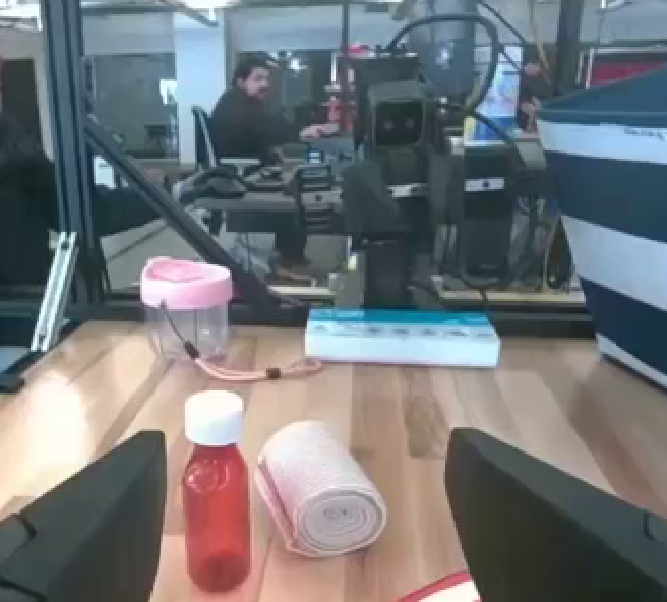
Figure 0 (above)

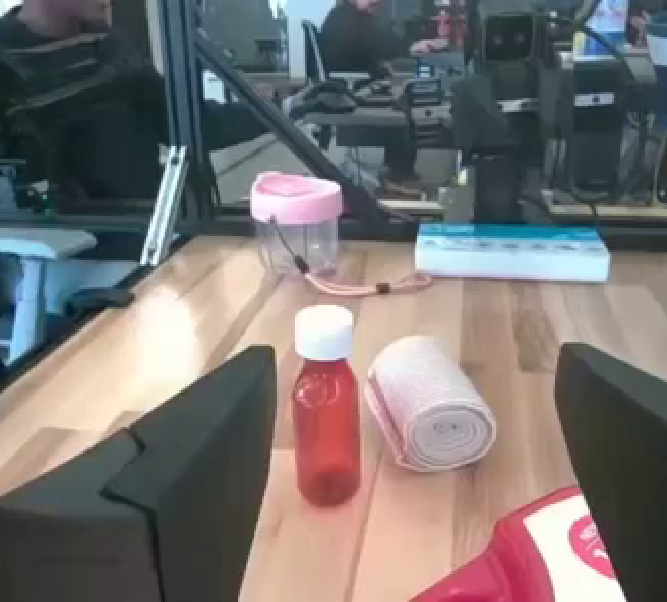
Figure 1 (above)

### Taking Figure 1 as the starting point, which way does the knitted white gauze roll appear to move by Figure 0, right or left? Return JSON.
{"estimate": "left"}

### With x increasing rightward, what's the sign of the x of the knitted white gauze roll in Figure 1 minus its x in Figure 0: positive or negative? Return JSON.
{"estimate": "positive"}

